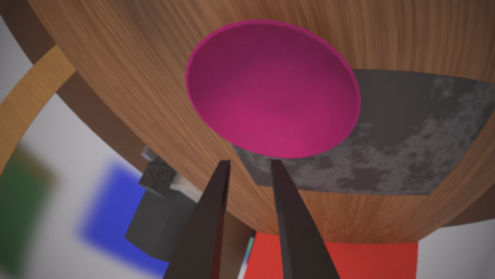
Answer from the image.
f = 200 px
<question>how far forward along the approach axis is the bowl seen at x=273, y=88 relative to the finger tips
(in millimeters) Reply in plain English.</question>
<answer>Along the tool axis, the bowl sits beyond the tool tip by 68 mm.</answer>
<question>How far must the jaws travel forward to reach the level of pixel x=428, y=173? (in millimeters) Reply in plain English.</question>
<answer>Looking down the gripper's axis, the fingertips are behind pixel x=428, y=173 by 37 mm.</answer>
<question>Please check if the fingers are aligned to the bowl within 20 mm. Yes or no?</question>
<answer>no</answer>
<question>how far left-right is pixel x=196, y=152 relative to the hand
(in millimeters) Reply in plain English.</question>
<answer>The lateral move that lines the hand up with pixel x=196, y=152 is 100 mm to the left.</answer>
